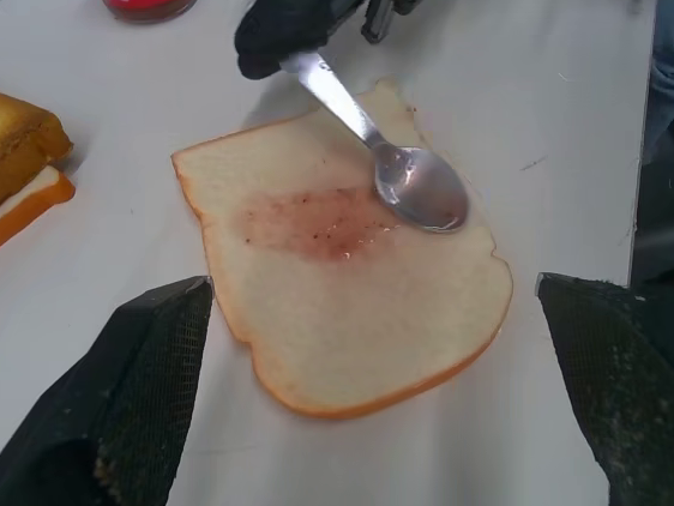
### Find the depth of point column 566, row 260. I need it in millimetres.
185 millimetres

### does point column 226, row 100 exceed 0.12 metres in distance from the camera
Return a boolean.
True

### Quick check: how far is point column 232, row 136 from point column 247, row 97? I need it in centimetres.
3.8 centimetres

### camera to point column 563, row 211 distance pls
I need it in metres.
0.197 metres

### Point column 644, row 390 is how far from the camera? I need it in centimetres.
6.7 centimetres

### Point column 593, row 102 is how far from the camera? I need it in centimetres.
22.9 centimetres

